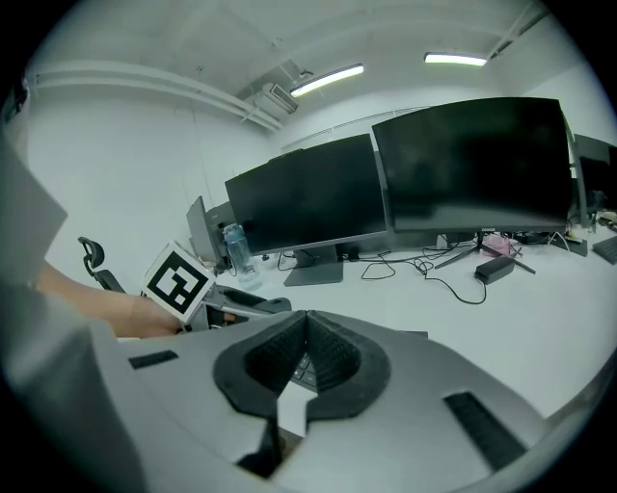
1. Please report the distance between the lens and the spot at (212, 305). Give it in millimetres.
144 mm
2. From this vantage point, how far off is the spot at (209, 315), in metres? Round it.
0.15 m
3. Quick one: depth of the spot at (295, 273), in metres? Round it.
0.57 m
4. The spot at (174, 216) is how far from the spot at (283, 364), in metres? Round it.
1.92 m
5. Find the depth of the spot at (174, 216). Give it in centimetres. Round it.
126 cm
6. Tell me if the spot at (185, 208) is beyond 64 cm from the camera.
Yes
